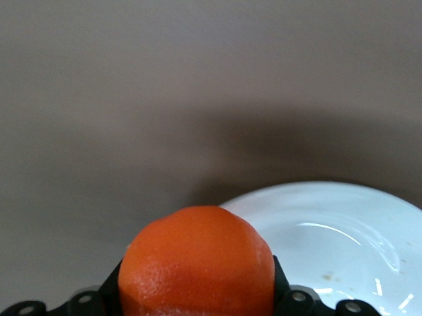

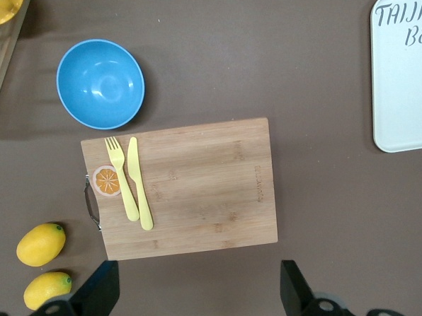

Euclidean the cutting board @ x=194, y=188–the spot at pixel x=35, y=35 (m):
0.367
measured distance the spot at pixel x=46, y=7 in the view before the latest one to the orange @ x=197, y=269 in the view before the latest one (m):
0.173
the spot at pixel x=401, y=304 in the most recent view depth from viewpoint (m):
0.550
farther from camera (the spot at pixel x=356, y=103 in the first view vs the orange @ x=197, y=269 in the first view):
spot at pixel x=356, y=103 in the first view
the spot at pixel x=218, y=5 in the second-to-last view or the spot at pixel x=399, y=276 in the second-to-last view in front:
spot at pixel x=218, y=5 in the second-to-last view
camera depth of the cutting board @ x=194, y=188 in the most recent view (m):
0.496
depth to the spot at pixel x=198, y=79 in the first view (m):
0.177
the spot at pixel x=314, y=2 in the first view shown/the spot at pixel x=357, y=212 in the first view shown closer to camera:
spot at pixel x=314, y=2 in the first view shown
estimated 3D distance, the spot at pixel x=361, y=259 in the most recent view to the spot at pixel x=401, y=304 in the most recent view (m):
0.143
